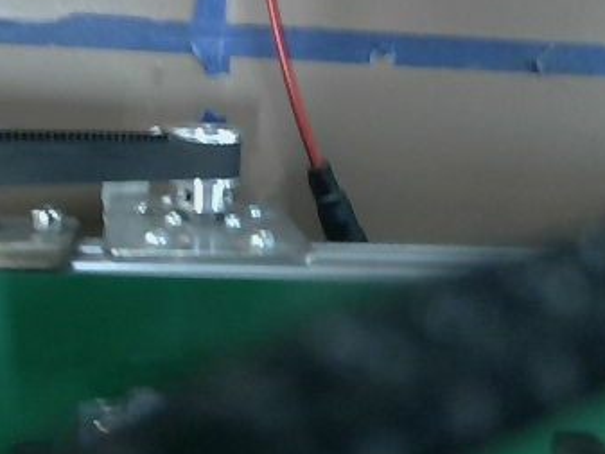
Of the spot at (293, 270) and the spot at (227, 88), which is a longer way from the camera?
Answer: the spot at (227, 88)
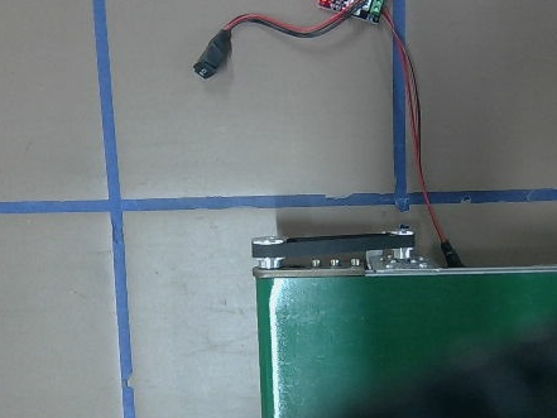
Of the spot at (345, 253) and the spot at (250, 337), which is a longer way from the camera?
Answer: the spot at (250, 337)
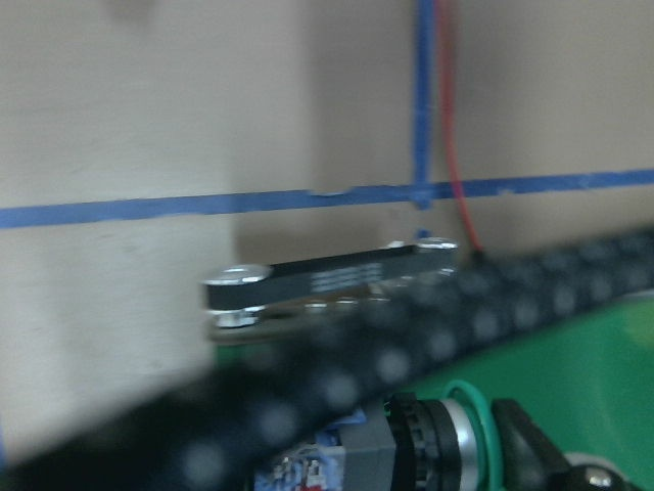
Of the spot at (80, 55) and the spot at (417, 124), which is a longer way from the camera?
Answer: the spot at (417, 124)
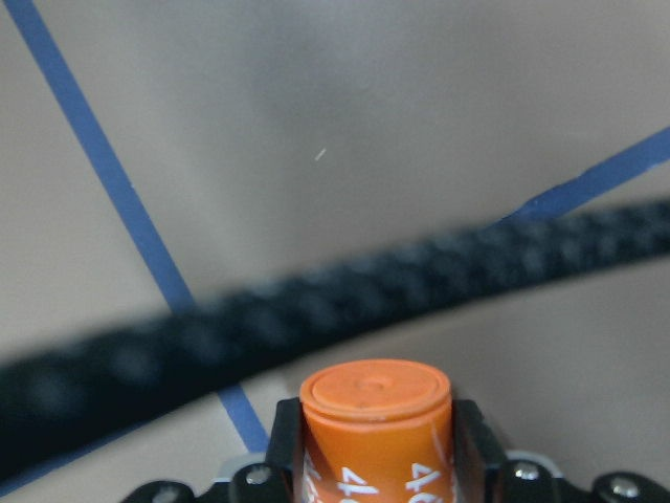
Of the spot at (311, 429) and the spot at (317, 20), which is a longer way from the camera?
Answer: the spot at (317, 20)
